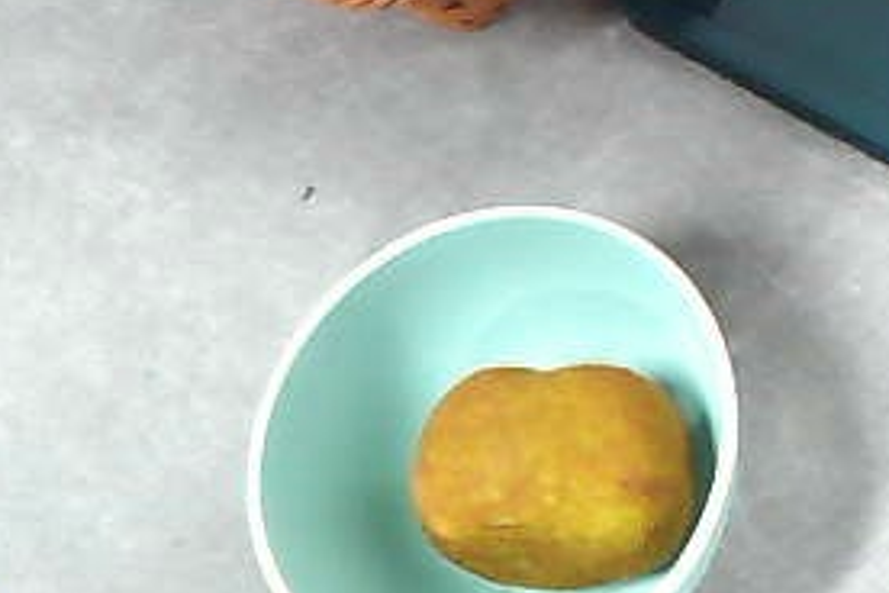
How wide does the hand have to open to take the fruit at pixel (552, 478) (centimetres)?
Approx. 6.8 cm.
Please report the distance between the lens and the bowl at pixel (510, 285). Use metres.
Approx. 0.390 m.
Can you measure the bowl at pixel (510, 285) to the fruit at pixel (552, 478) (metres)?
Approx. 0.071 m.
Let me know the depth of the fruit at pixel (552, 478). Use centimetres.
Approx. 34.0 cm.
